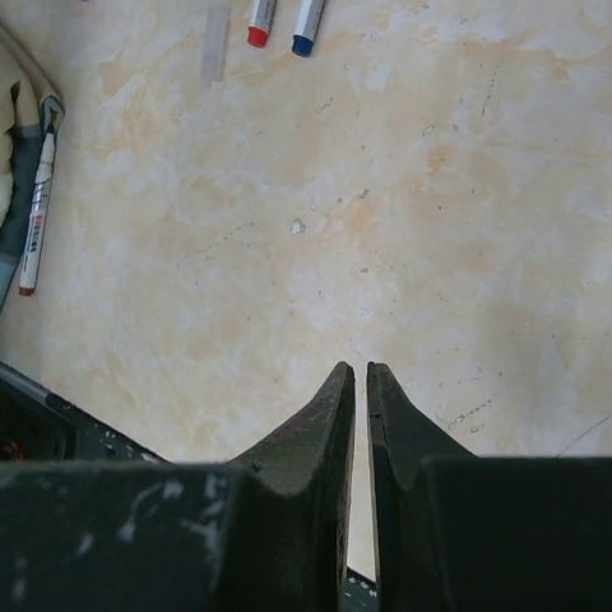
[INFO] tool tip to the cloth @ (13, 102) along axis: 26.1 centimetres
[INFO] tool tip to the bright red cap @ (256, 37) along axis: 20.9 centimetres
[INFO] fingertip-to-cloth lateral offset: 25.4 centimetres to the left
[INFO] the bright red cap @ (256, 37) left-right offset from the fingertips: 6.0 centimetres to the left
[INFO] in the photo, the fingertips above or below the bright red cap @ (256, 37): below
